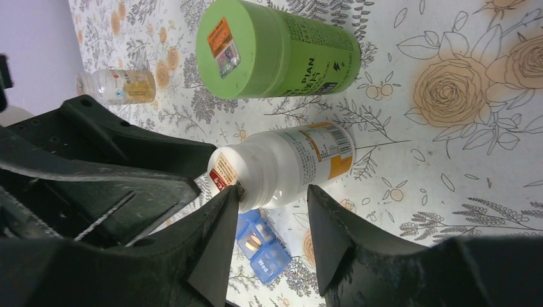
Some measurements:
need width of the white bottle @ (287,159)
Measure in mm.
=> 47
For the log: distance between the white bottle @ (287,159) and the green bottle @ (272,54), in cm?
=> 5.9
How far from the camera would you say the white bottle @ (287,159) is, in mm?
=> 162
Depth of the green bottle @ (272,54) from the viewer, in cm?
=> 13.4
